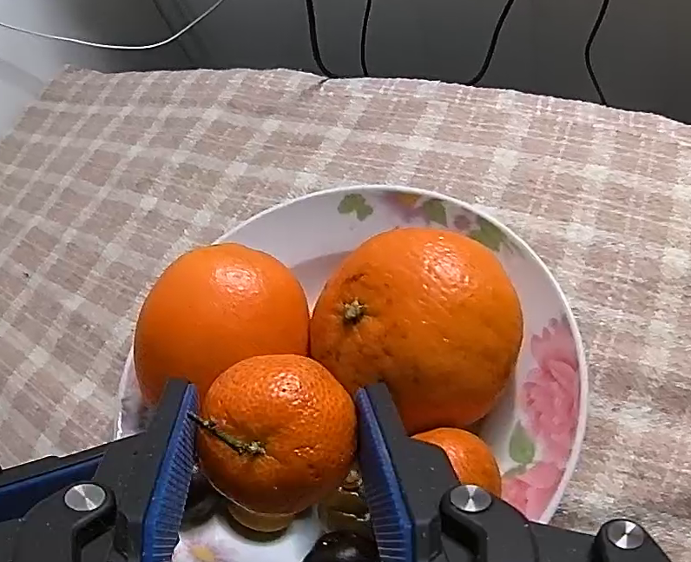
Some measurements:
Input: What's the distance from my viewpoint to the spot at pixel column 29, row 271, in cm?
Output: 31.0 cm.
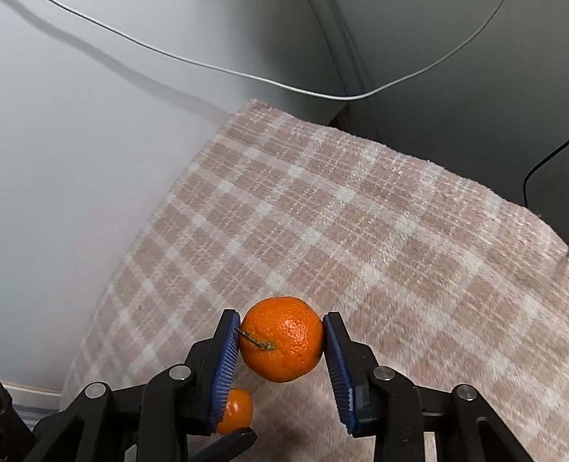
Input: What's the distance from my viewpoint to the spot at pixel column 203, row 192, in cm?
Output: 24.8 cm.
